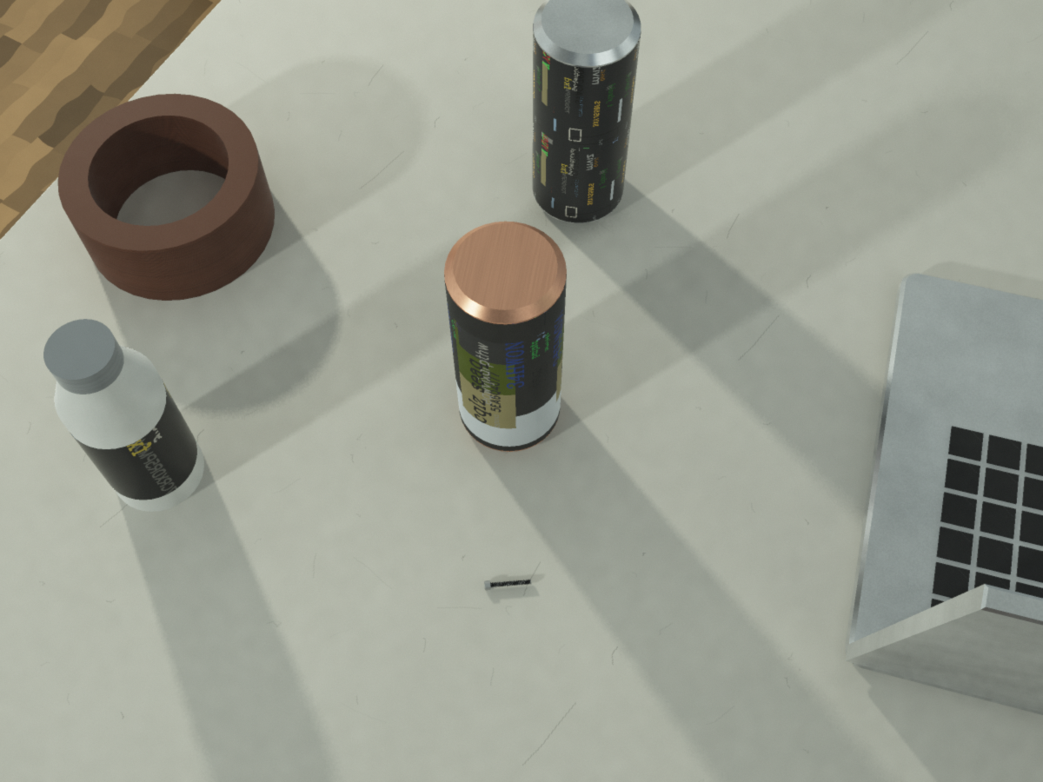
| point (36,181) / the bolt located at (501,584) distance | 1416 mm |
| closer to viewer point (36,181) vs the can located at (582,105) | the can located at (582,105) |
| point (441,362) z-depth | 641 mm |
